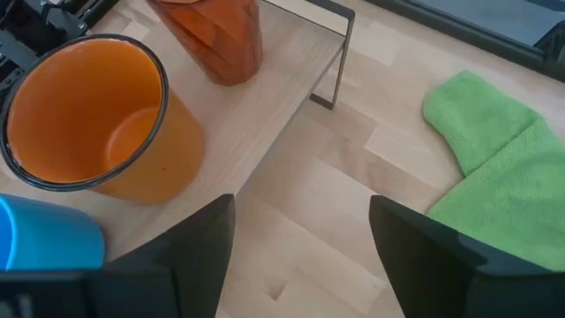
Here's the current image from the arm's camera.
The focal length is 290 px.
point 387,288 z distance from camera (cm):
35.4
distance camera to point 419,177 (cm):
39.4
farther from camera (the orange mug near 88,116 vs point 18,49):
point 18,49
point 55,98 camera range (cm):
20.5
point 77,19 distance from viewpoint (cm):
49.1
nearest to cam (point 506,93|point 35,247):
point 35,247
